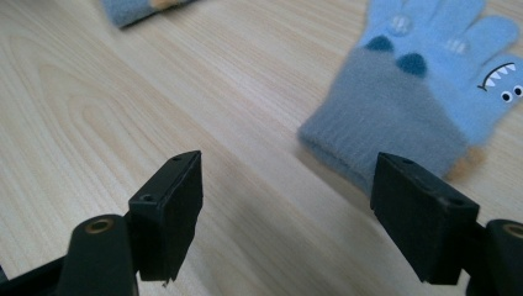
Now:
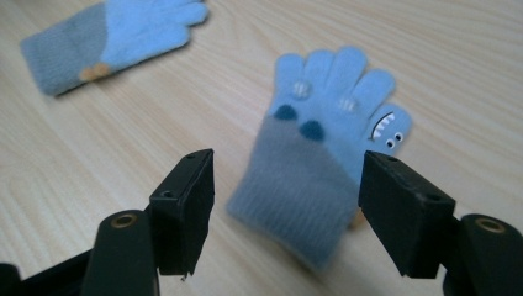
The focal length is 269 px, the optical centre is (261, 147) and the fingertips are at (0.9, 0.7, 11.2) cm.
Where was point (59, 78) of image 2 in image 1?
[130, 4]
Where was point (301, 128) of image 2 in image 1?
[397, 62]
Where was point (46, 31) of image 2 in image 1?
out of view
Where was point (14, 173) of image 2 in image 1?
[86, 102]
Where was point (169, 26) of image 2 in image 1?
out of view
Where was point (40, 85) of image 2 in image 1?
[109, 12]
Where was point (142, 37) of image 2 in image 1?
out of view
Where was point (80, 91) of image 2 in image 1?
[148, 23]
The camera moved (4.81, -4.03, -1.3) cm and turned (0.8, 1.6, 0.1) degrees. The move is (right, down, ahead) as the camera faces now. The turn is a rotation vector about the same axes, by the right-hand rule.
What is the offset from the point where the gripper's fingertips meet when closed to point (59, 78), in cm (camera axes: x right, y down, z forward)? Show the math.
In image 1: (130, 4)
Lens distortion: small
With the camera's turn undone = (130, 4) rotated by (-0.8, -1.6, -0.1) degrees = (121, 7)
Parallax in y = 7 − 78 = -71 px
Pixels from centre = 7 − 147 = -140 px
Depth = (focal length × move down − pixels from centre × move ahead) / parallax = (269 × (-4.03) − (-140) × (-1.3)) / (-71) = (-1084.07 − 182) / (-71) = -1266.07 / (-71) = 17.8 cm
Right of the camera = (x − centre x) × depth / focal length = (59 − 261) × 17.8 / 269 = -13.4 cm
Down from the camera = (y − centre y) × depth / focal length = (78 − 147) × 17.8 / 269 = -4.6 cm
From the fingertips = (right, down, depth) − fingertips = (-13.4, -4.6, 17.8) − (0.9, 0.7, 11.2) = (-14.3, -5.3, 6.6) cm
Between the fingers? no
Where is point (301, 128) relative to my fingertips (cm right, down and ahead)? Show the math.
In image 1: (397, 62)
Lens distortion: small
With the camera's turn undone = (397, 62) rotated by (-0.8, -1.6, -0.1) degrees = (387, 67)
Parallax in x = 387 − 301 = 86 px
Pixels from centre = 387 − 261 = 126 px
Depth = (focal length × move right − pixels from centre × move ahead) / parallax = (269 × 4.81 − 126 × (-1.3)) / 86 = (1293.89 − (-163.8)) / 86 = 1457.69 / 86 = 16.9 cm
Right of the camera = (x − centre x) × depth / focal length = (301 − 261) × 16.9 / 269 = 2.5 cm
Down from the camera = (y − centre y) × depth / focal length = (128 − 147) × 16.9 / 269 = -1.2 cm
From the fingertips = (right, down, depth) − fingertips = (2.5, -1.2, 16.9) − (0.9, 0.7, 11.2) = (1.6, -1.9, 5.7) cm
Between the fingers? no
